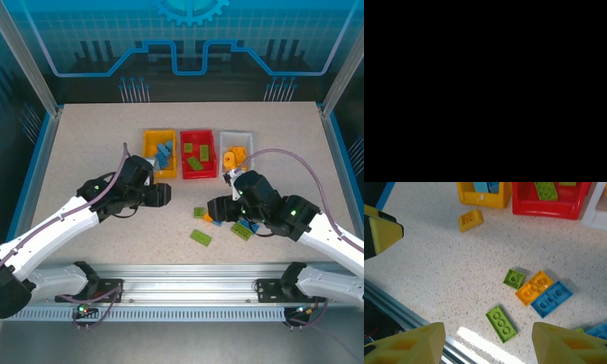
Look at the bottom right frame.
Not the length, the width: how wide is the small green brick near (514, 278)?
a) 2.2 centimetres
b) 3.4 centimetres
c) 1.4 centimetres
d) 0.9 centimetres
b

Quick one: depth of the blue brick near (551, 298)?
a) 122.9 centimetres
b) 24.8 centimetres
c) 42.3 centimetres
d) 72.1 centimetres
b

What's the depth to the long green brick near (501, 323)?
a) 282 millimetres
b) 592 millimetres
a

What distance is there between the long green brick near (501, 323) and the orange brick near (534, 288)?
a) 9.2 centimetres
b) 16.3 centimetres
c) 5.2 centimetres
a

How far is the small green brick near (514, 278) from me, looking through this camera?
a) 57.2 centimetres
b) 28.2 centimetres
b

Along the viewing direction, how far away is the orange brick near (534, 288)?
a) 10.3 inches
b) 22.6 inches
a

